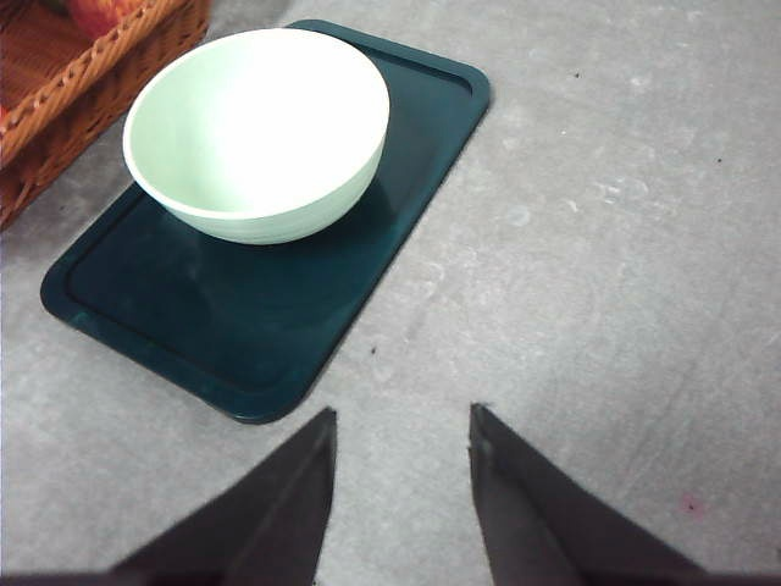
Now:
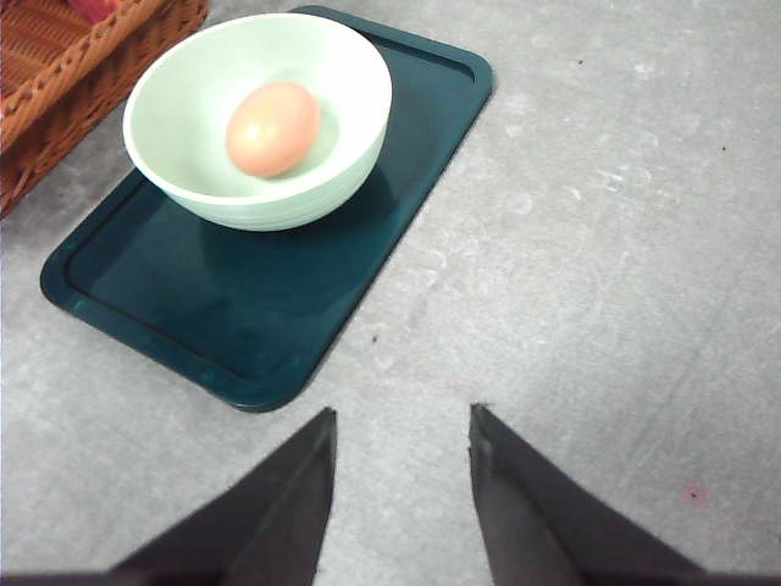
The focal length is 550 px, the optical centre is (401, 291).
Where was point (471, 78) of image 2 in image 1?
[469, 91]
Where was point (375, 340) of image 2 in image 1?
[373, 351]
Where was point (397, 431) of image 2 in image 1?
[395, 443]
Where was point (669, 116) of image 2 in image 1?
[665, 129]
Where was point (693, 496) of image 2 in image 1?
[691, 508]
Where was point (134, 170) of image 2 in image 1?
[134, 183]
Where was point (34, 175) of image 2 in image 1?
[35, 187]
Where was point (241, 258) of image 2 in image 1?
[240, 270]
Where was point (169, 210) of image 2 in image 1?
[167, 224]
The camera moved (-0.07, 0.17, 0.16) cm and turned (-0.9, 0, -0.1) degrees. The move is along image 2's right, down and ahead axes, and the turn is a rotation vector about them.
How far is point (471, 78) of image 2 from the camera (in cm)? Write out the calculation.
Same point in image 1: (469, 91)
Lens distortion: small
Corrected for the turn = (469, 91) rotated by (0.9, 0, 0.1) degrees = (470, 81)
Parallax in y = 81 - 78 = 3 px, too small to triangulate
Depth by eye ≈ 35.9 cm
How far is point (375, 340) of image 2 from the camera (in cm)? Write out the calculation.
Same point in image 1: (373, 351)
Lens distortion: small
Corrected for the turn = (373, 351) rotated by (0.9, 0, 0.1) degrees = (373, 342)
Parallax in x = 373 - 375 = -2 px, too small to triangulate
Depth by eye ≈ 27.8 cm
